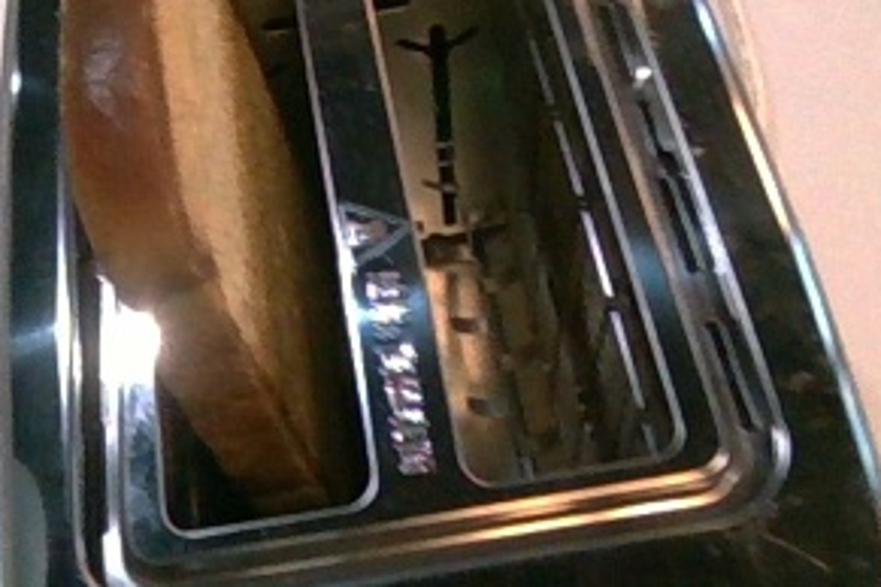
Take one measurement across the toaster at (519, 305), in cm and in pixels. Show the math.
True size ~ 15.0 cm
Opposite edges: (4, 381), (810, 263)
Size in pixels = sqrt((810 - 4)**2 + (381 - 263)**2) = 815 px
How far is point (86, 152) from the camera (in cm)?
20.4
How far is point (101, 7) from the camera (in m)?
0.218
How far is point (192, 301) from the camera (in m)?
0.208
